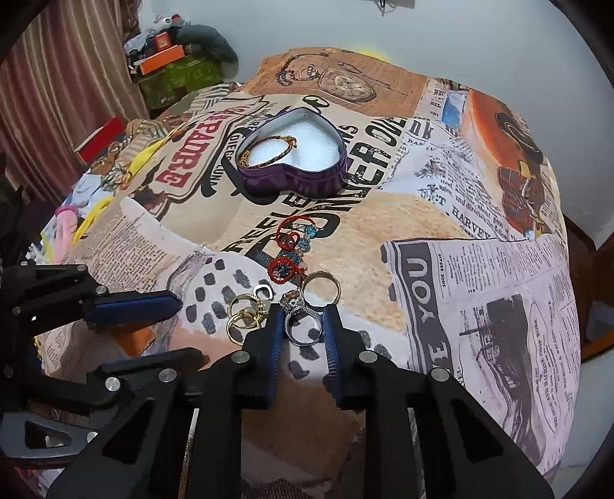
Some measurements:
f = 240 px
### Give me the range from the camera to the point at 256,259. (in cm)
14.5 centimetres

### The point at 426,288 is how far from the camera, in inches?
5.3 inches

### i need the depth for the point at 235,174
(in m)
0.239 metres

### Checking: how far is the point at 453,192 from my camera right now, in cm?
17.7 centimetres

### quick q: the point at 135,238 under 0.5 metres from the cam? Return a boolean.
True

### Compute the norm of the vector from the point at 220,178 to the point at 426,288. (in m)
0.219 metres

